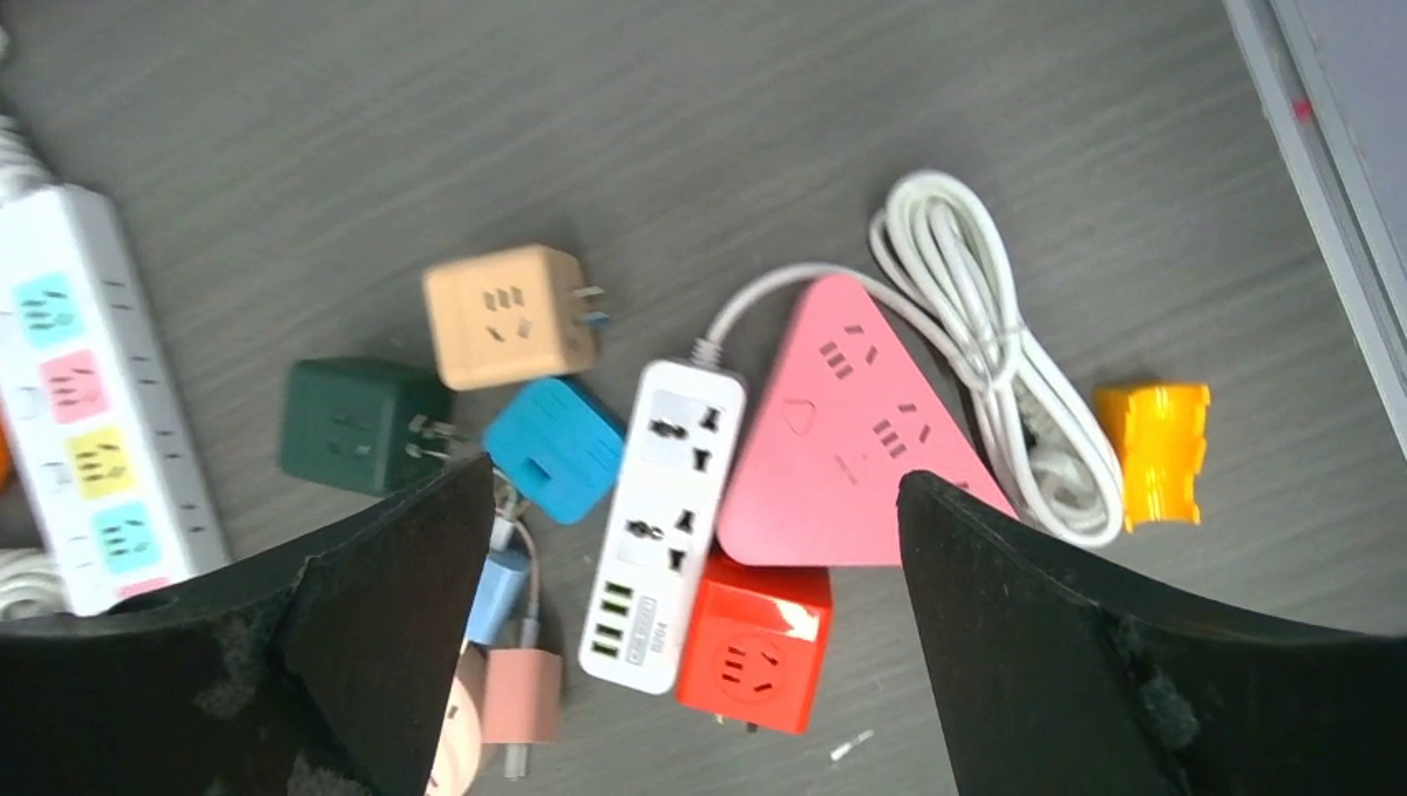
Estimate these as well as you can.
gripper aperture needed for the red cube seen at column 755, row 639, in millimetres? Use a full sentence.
Side to side, the width of the red cube seen at column 755, row 639 is about 58mm.
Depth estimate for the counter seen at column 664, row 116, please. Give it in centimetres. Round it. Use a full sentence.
From where the picture was taken, the counter seen at column 664, row 116 is about 35cm away.
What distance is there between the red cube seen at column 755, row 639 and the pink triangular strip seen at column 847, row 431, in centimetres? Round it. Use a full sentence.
Taking depth into account, the red cube seen at column 755, row 639 and the pink triangular strip seen at column 847, row 431 are 10cm apart.
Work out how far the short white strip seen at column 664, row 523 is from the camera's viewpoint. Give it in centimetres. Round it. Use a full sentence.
Measured from the camera, the short white strip seen at column 664, row 523 is 34cm away.
